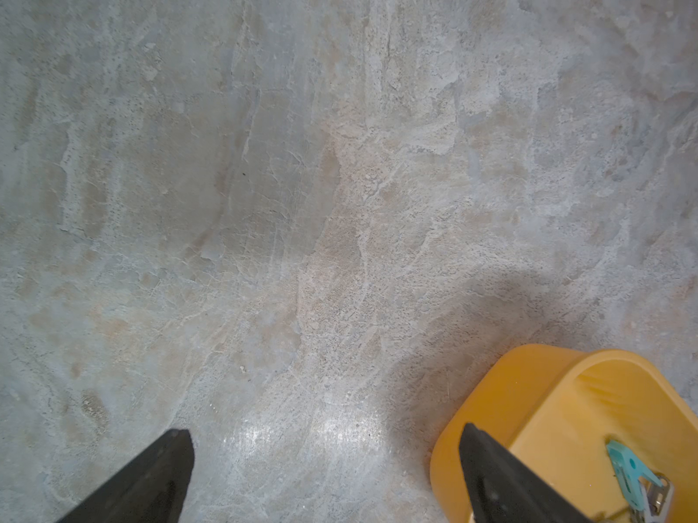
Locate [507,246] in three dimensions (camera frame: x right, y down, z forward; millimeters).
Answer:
(123, -10, 238)

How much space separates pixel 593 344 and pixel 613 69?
211 millimetres

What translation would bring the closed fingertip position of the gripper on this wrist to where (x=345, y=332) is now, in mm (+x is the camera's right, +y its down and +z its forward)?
(3, -6, 114)

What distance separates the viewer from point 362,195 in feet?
0.689

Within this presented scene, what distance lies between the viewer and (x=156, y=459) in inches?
2.84

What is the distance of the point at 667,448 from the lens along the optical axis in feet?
0.758

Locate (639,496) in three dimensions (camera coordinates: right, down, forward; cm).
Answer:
(23.2, 17.6, 24.6)

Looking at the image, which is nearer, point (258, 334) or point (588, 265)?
point (258, 334)

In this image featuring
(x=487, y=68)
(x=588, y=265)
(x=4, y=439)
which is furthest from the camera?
(x=588, y=265)

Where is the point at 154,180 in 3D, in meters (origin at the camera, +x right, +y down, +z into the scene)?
(-0.123, -0.048, 0.178)

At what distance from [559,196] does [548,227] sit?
25 mm

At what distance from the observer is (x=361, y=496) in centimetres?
20.9

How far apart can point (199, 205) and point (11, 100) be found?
0.117 meters

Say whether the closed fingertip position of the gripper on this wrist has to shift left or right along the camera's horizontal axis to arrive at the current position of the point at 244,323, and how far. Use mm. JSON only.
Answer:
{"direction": "left", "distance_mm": 64}

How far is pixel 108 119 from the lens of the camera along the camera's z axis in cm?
17.2

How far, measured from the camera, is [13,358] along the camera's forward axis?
160mm

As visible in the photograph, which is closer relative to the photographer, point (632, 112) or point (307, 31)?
point (307, 31)

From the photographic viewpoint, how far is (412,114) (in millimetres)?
219

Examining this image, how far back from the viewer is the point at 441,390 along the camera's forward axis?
0.224m

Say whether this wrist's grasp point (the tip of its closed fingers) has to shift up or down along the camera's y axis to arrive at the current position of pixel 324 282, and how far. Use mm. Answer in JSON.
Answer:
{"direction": "up", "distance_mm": 40}

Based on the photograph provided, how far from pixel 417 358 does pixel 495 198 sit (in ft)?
0.425

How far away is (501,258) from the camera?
0.778ft

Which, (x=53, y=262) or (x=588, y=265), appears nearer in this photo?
(x=53, y=262)

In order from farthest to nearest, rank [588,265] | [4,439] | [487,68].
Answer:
[588,265] → [487,68] → [4,439]

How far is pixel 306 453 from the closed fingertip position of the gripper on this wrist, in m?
0.131

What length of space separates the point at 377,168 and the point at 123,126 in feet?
0.538

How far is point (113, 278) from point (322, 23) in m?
0.208
